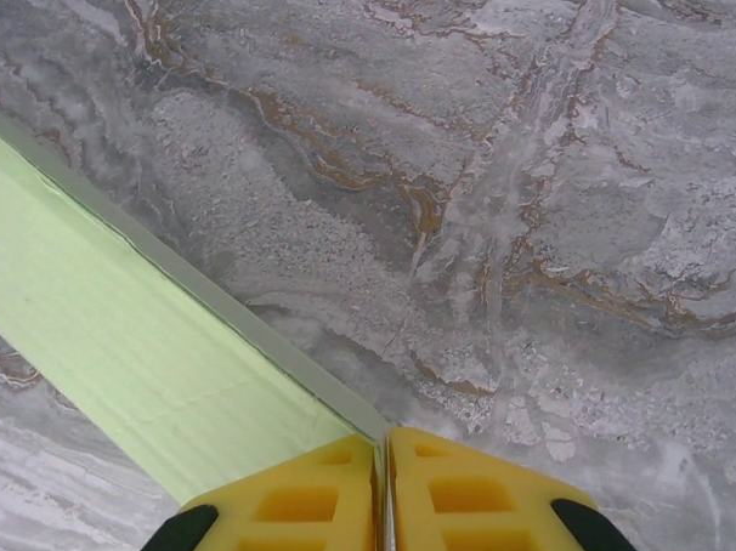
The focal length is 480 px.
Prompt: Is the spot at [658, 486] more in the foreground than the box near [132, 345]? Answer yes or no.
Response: no

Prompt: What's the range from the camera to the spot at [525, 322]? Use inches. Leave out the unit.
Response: 8.3

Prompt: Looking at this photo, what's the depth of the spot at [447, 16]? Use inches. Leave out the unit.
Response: 10.0

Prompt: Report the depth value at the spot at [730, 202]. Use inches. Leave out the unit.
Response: 8.5

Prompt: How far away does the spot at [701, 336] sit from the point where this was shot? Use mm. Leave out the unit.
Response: 203

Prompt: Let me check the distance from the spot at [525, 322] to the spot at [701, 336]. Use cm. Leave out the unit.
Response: 7.6

